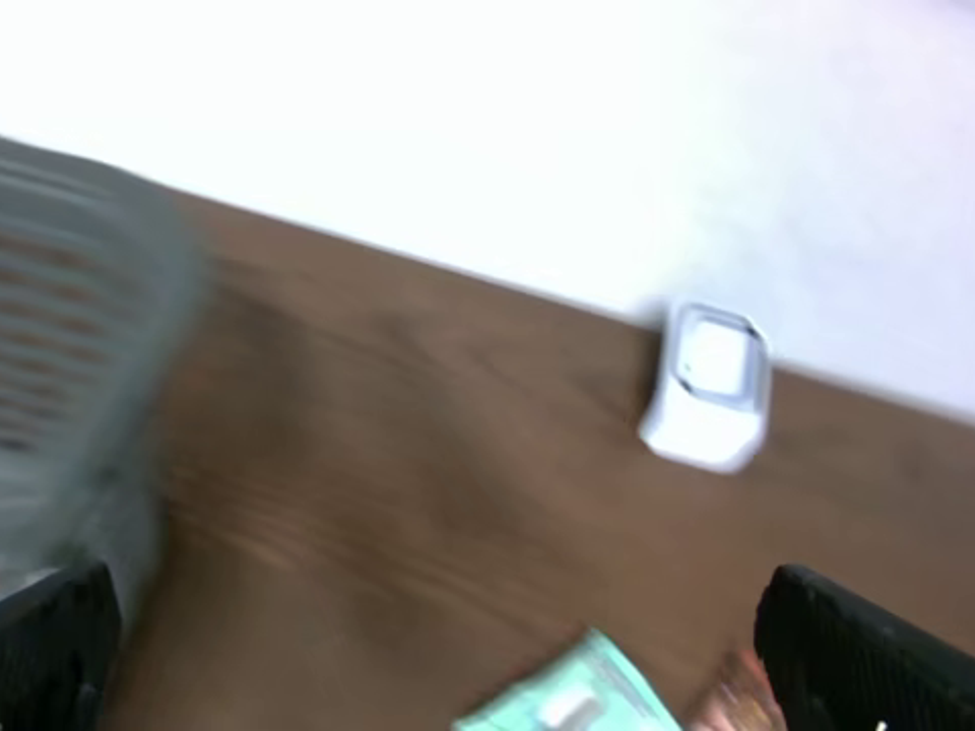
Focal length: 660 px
how far to the green wipes pack from gripper tips in each direction
Roughly is fine. Answer: 10 cm right / 30 cm down / 22 cm forward
